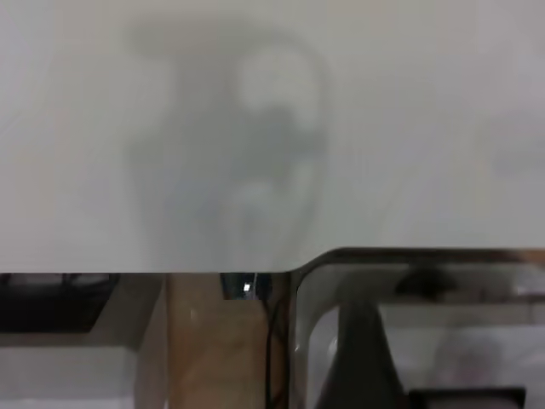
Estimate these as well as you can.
Where along the depth axis is the point at column 130, row 158, counting from the camera, in millimeters? Leave out the unit.
441
Tell which is farther away: the point at column 91, row 154 or the point at column 366, row 337.
point at column 91, row 154
Need depth of the point at column 448, row 33 from the camera. (Unit: millimeters) Leave out the unit.
431
